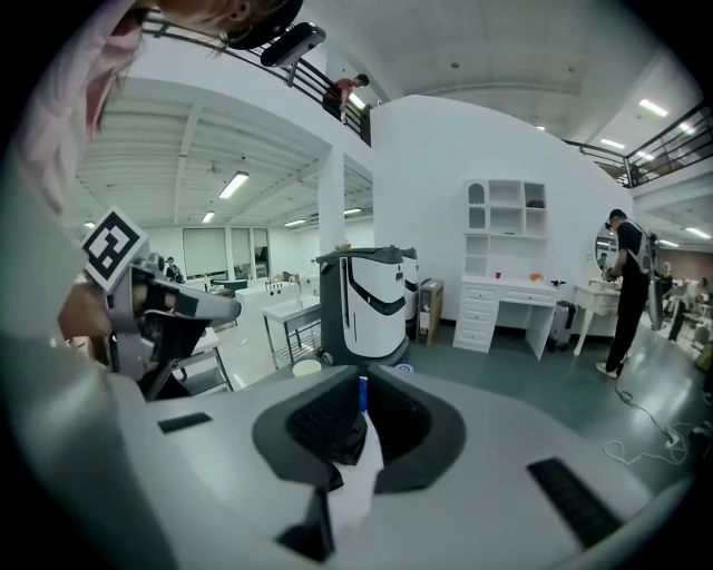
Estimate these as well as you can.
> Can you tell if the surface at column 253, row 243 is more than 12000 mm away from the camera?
Nope.
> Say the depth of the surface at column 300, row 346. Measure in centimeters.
Approx. 183.1 cm.
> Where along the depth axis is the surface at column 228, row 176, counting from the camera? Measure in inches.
Approx. 92.7 in.
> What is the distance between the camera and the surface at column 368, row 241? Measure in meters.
Approx. 5.298 m.
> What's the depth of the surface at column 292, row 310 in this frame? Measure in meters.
Approx. 1.639 m.
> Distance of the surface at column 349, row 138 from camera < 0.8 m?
Nope.
